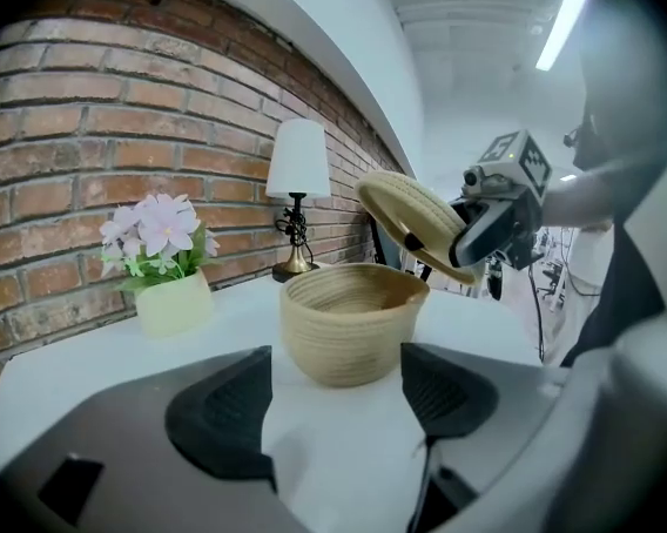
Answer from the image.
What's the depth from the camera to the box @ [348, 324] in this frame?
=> ~15.2 cm.
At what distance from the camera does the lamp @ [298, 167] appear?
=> ~34.5 cm.
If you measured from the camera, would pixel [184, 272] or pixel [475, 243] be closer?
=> Pixel [475, 243].
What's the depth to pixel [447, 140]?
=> ~208.4 cm.
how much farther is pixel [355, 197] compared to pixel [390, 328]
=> ~71.4 cm.
